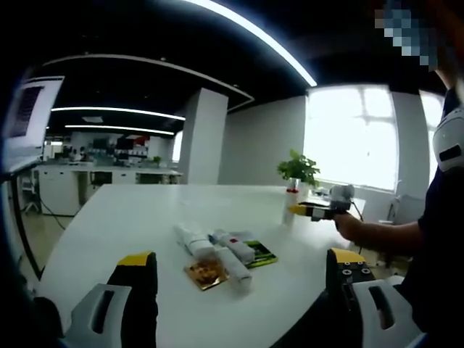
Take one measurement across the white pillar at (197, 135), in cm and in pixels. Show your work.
True size ≈ 89.4 cm
Edges: (183, 134), (222, 139)
Size in pixels = √((222 - 183)² + (139 - 134)²) = 39 px
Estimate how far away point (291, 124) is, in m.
2.742
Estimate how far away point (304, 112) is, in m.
2.503
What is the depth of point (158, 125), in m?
4.630
